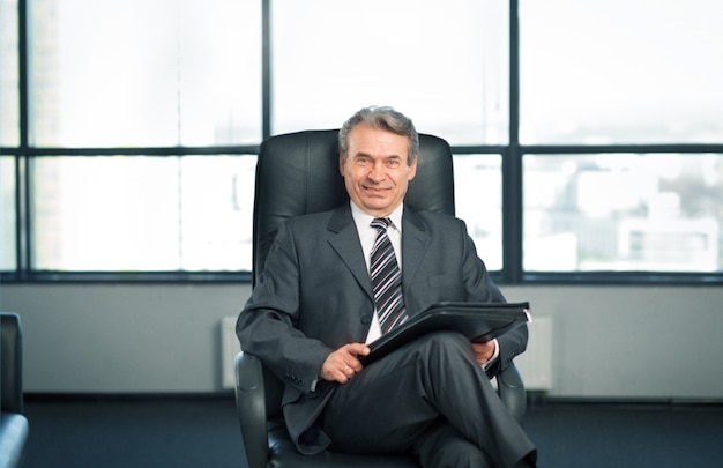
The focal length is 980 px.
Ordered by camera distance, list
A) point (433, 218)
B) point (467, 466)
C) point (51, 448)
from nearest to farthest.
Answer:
point (467, 466), point (433, 218), point (51, 448)

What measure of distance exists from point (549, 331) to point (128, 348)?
188cm

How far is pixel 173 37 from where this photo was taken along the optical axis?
4.48m

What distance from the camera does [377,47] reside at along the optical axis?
4.41 m

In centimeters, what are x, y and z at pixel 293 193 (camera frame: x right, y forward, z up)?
(-19, 271, 11)

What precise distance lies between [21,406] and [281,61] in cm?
237

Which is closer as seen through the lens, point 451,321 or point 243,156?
point 451,321

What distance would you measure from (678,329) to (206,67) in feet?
7.94

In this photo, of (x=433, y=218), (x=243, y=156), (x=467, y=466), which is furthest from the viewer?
(x=243, y=156)

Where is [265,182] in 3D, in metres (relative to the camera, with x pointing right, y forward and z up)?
(-0.26, 2.69, 0.14)

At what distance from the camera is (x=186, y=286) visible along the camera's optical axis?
4.40 meters

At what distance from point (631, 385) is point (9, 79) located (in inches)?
123

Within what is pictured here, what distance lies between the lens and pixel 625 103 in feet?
14.3

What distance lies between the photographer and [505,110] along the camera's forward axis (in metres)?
4.41

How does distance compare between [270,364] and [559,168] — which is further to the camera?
[559,168]

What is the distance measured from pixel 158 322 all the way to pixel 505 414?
2688 mm

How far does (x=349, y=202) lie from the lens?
8.93ft

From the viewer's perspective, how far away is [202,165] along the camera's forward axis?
447 centimetres

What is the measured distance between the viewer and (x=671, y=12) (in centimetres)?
432

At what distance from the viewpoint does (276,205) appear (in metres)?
2.70

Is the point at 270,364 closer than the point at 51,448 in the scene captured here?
Yes

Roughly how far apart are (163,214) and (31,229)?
0.62 m

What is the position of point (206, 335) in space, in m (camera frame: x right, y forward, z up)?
(-0.70, 4.39, -0.46)
